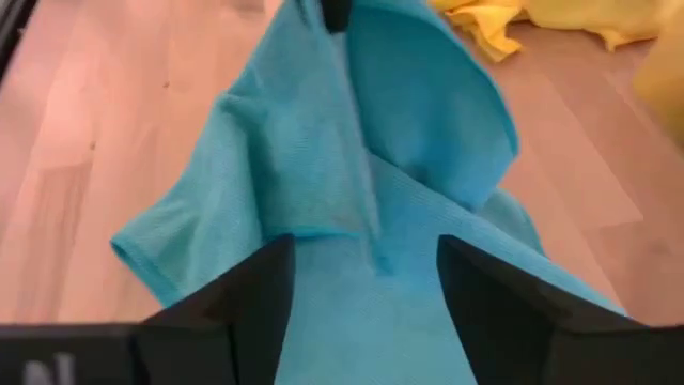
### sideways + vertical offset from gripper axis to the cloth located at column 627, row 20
23.7 cm right and 9.0 cm up, roughly.

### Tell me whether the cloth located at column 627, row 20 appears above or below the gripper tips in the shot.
In the shot, the cloth located at column 627, row 20 is above the gripper tips.

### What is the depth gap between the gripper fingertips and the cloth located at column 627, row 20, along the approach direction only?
About 23.6 cm along the axis.

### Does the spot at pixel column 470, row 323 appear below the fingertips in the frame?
Yes.

